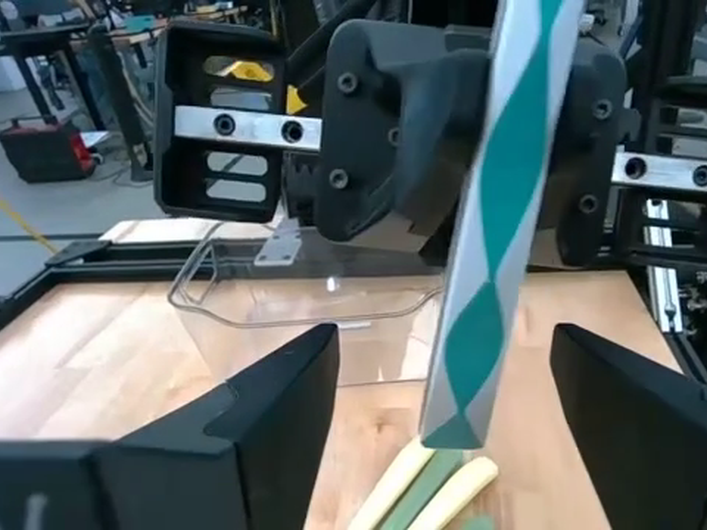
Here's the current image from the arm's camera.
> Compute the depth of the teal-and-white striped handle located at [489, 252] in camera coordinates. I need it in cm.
Around 7.9 cm
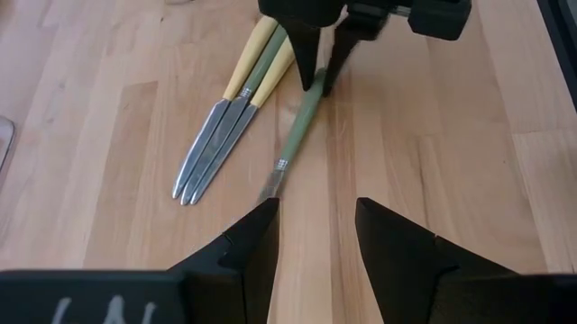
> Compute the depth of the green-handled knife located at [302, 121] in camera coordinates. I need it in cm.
Around 26.5 cm
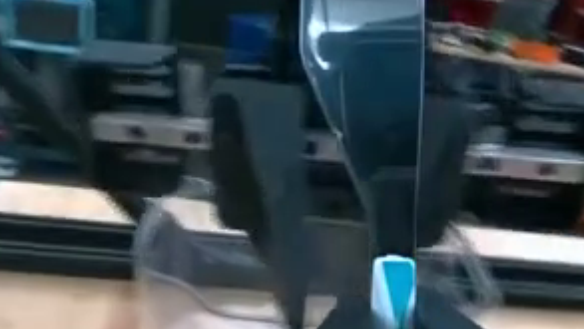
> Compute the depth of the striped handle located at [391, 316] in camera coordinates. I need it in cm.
Around 9.9 cm
